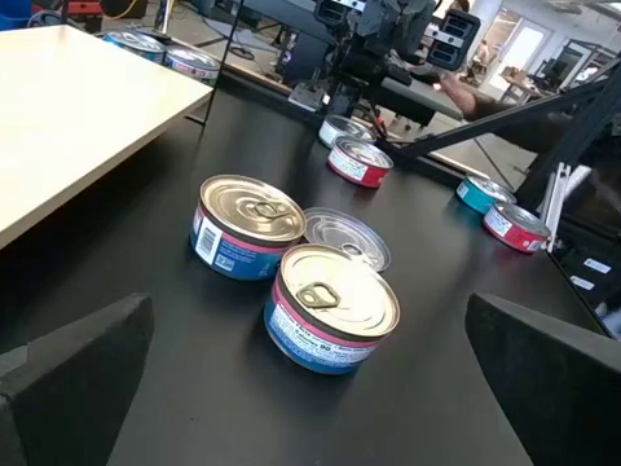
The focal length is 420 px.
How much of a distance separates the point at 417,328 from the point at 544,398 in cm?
30.1

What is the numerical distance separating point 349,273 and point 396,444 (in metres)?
0.12

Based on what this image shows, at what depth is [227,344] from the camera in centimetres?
27.5

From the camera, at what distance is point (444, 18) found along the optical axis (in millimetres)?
502

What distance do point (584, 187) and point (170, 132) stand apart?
73.2 centimetres

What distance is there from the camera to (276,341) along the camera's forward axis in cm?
28.7

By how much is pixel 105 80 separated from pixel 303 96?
0.39 meters

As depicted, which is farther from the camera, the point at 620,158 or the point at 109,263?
the point at 620,158

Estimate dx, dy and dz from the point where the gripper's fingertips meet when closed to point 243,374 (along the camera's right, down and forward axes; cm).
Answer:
(-4.3, 7.0, 15.2)

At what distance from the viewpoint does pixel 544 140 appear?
2.488ft

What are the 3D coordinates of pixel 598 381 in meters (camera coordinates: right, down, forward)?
(0.047, 0.025, 0.073)

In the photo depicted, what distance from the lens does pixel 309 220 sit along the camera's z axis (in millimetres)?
443

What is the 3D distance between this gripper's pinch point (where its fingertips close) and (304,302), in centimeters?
15.9

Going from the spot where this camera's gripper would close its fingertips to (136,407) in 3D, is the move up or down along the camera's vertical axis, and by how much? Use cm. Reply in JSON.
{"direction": "down", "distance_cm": 7.4}

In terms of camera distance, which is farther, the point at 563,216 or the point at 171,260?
the point at 563,216

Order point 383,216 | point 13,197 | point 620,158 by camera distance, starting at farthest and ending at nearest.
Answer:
point 620,158
point 383,216
point 13,197

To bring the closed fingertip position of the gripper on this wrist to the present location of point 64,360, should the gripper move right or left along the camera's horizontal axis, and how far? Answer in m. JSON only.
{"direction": "left", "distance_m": 0.041}

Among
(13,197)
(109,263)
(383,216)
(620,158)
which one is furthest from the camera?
(620,158)

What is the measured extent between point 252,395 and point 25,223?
16.9 centimetres

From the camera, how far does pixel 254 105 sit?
667 millimetres

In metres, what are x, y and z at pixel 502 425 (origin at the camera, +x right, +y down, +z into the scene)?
(0.143, 0.144, 0.324)

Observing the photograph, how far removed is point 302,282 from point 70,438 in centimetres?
21.6

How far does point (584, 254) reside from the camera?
0.79 metres

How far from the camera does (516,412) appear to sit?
9.2 centimetres

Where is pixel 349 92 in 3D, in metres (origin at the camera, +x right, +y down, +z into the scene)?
(0.063, -0.231, 0.700)

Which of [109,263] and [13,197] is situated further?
[109,263]

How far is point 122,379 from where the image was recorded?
0.09m
